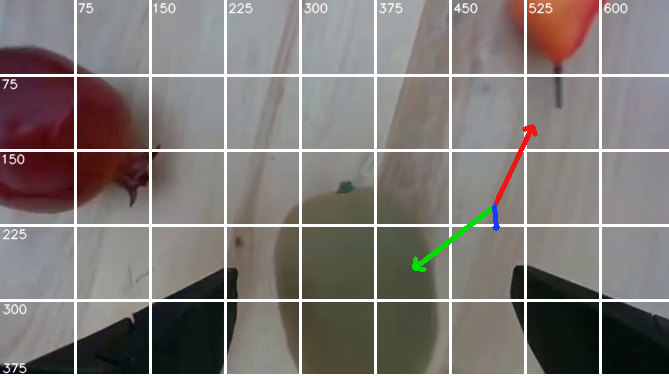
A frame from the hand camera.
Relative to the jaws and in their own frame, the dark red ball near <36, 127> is nine centimetres left, four centimetres up and zero centimetres forward.
